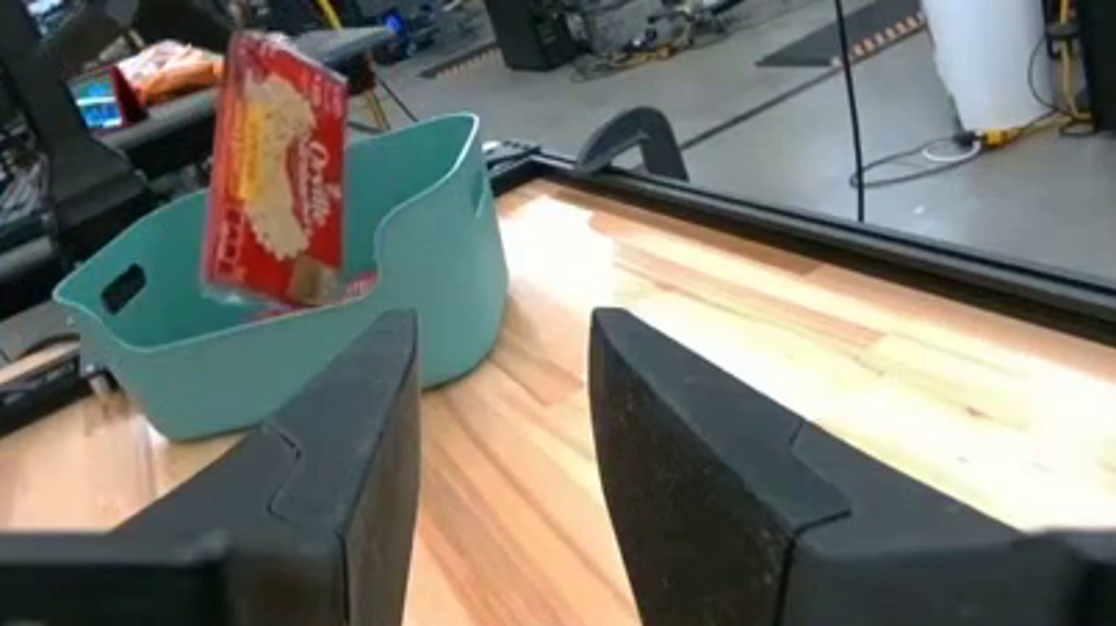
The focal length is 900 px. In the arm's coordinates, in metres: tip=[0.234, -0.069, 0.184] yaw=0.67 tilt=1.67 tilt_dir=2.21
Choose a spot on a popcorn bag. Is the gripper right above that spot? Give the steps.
Popcorn bag: at (272, 250)
Going straight down, the gripper lands: below the image
Offset right in the image ≈ -0.136 m
Offset up in the image ≈ 0.384 m
Image right, in the arm's axes = (cos(yaw), sin(yaw)) = (cos(0.67), sin(0.67)) = (0.784, 0.621)
Image up, in the arm's axes = (-sin(yaw), cos(yaw)) = (-0.621, 0.784)
Move = offset right × image right + offset up × image up = -0.136 × (0.784, 0.621) + 0.384 × (-0.621, 0.784) = (-0.345, 0.217) m
Target = tip + move = (0.234, -0.069) + (-0.345, 0.217) = (-0.111, 0.148) m
Length of the move = √((-0.345)² + 0.217²) = 0.408 m
Lined up (within 0.02 m)? 0.408 ≥ 0.02, so no
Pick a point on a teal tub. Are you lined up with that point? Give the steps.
Teal tub: at (209, 364)
Going straight down, the gripper lands: below the image
Offset right in the image ≈ -0.184 m
Offset up in the image ≈ 0.352 m
Image right, in the arm's axes = (cos(yaw), sin(yaw)) = (cos(0.67), sin(0.67)) = (0.784, 0.621)
Image up, in the arm's axes = (-sin(yaw), cos(yaw)) = (-0.621, 0.784)
Move = offset right × image right + offset up × image up = -0.184 × (0.784, 0.621) + 0.352 × (-0.621, 0.784) = (-0.363, 0.162) m
Target = tip + move = (0.234, -0.069) + (-0.363, 0.162) = (-0.129, 0.093) m
Length of the move = √((-0.363)² + 0.162²) = 0.398 m
Lined up (within 0.02 m)? 0.398 ≥ 0.02, so no
